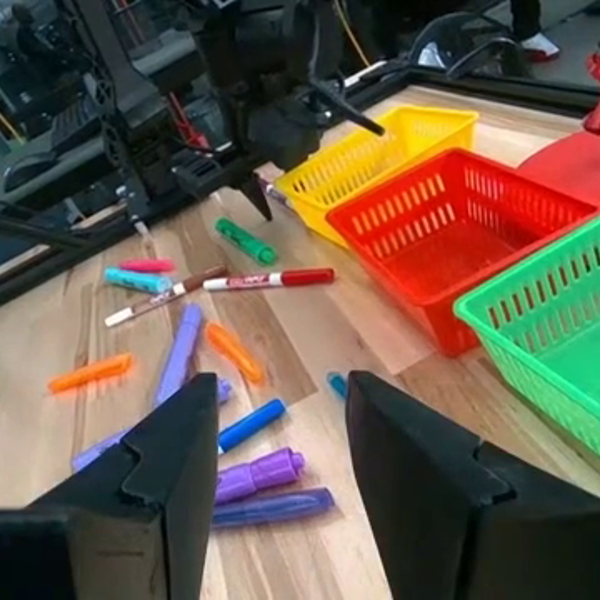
the thick purple marker at <272, 472> along-axis offset from the gripper tips: 146 millimetres
the green marker at <262, 252> along-axis offset from the gripper tips: 404 millimetres
gripper line to the thick purple marker at <272, 472>, vertical (wrist cam): Down: 137 millimetres
